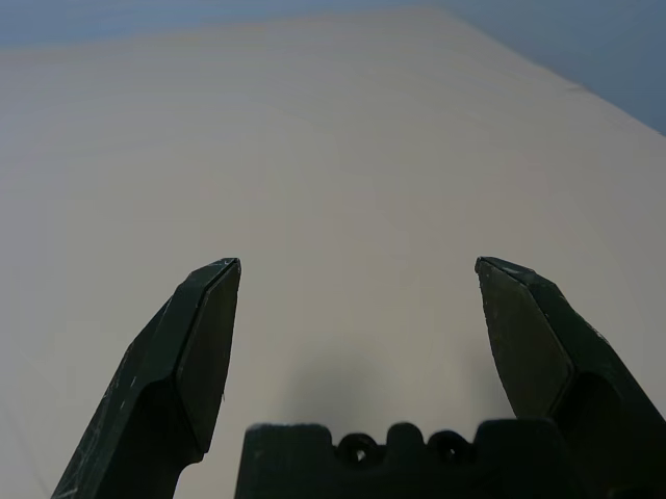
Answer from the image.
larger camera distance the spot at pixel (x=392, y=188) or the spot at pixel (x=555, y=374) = The spot at pixel (x=392, y=188).
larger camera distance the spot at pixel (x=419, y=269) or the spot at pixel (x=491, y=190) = The spot at pixel (x=491, y=190).
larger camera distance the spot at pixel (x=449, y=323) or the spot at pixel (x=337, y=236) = The spot at pixel (x=337, y=236).
